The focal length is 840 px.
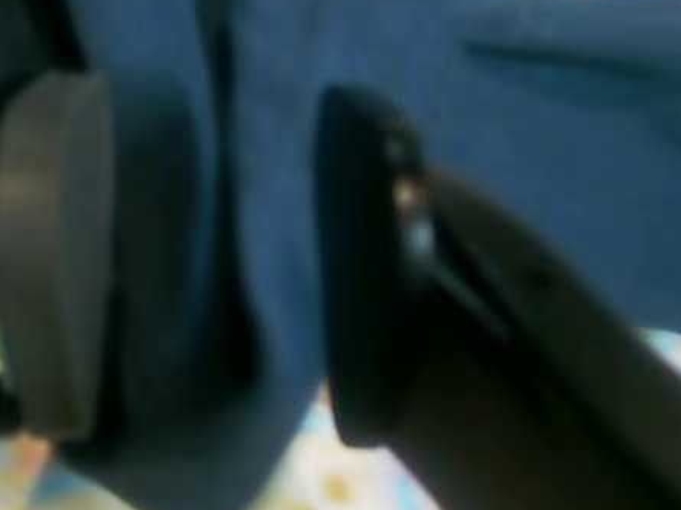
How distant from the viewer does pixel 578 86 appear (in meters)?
0.231

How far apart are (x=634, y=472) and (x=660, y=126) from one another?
18.9 centimetres

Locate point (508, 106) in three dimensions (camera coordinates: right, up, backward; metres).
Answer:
(0.041, 0.038, -0.222)

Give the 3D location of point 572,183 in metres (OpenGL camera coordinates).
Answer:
(0.059, 0.019, -0.233)

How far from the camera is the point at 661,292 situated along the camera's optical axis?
0.781 feet

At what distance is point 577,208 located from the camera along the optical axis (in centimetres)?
23.3

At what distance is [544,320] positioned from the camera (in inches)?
3.06

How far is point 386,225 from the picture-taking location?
0.298ft

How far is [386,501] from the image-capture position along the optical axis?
0.704 feet

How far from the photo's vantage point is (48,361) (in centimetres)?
9.0

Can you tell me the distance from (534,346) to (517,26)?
0.160 metres

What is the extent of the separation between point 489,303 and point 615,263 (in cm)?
16.4

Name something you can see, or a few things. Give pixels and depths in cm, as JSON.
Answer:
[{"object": "t-shirt", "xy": [672, 175], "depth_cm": 23.8}]

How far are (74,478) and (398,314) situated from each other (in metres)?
0.135

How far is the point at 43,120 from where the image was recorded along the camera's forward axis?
0.089 meters
